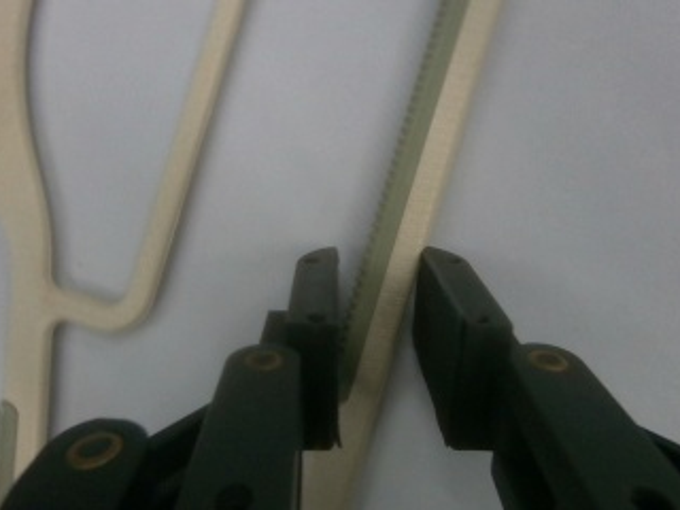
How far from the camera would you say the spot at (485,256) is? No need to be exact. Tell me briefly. About 109 mm.
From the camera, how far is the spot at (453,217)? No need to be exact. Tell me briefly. I'd say 109 mm.
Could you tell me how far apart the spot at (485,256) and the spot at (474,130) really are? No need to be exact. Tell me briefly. They're about 30 mm apart.
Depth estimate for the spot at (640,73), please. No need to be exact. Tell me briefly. Maybe 107 mm.
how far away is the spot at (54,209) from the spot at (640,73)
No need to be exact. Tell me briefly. I'd say 145 mm.
